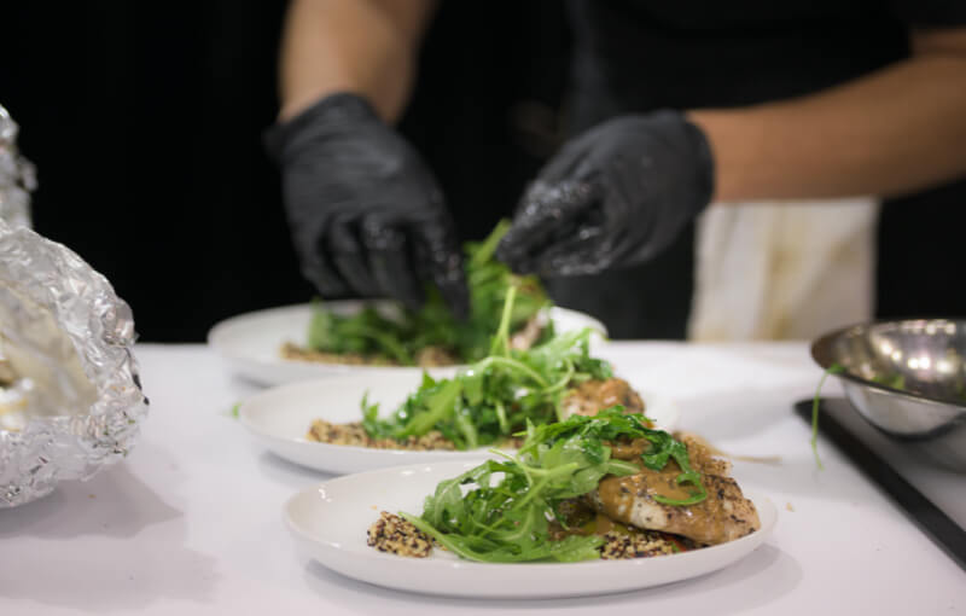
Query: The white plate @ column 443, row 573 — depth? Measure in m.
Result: 0.719m
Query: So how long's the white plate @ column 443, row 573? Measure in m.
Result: 0.256m
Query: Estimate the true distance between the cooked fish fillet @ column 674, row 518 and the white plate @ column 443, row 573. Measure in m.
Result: 0.135m
